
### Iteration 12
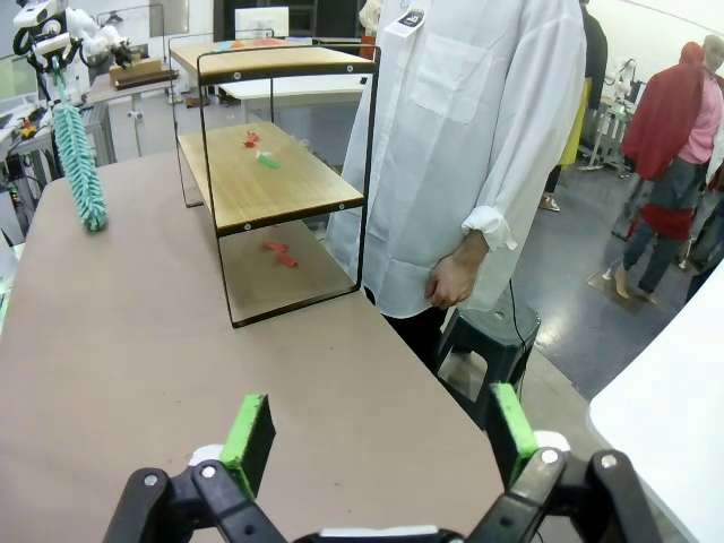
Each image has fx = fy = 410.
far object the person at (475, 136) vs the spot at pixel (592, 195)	The spot at pixel (592, 195)

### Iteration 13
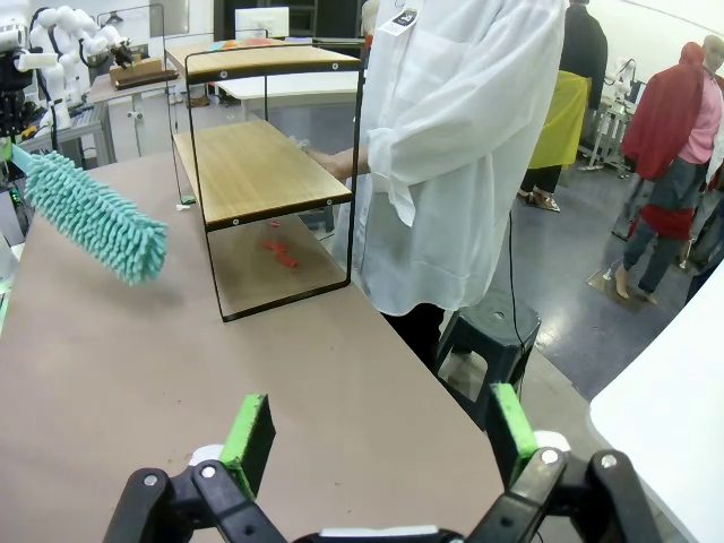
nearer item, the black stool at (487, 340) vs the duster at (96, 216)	The duster
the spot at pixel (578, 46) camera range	2.31 metres

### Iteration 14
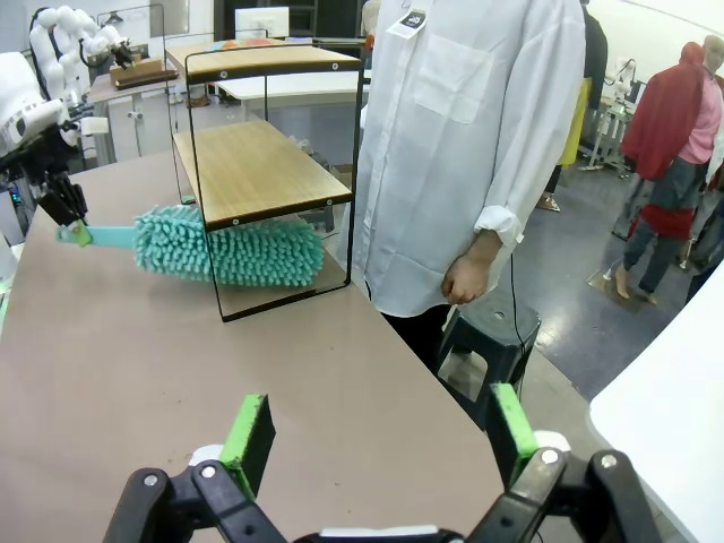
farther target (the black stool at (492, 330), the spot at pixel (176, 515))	The black stool at (492, 330)

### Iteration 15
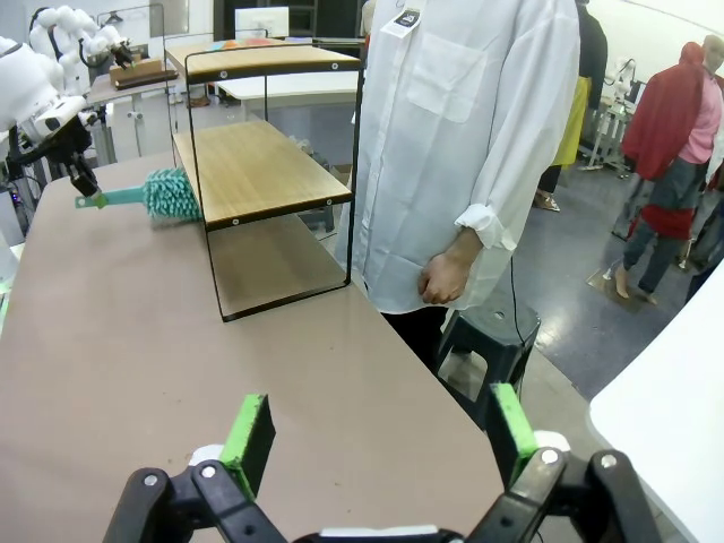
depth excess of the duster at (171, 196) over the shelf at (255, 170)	0.12 metres
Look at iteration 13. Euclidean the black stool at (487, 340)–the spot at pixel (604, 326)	1.10 metres
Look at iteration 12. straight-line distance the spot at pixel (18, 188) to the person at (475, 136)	2.46 metres
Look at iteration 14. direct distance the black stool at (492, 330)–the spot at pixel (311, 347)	0.85 metres
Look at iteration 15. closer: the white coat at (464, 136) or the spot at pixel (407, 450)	The spot at pixel (407, 450)
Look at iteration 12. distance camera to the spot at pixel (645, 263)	2.36 metres
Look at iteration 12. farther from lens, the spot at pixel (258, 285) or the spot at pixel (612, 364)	The spot at pixel (612, 364)
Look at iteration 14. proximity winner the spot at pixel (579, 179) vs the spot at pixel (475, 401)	The spot at pixel (475, 401)
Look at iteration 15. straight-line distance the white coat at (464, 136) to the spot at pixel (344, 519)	0.59 metres
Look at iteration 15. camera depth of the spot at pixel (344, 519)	0.36 metres
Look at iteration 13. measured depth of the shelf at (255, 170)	0.60 metres
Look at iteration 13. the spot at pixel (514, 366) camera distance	1.25 metres
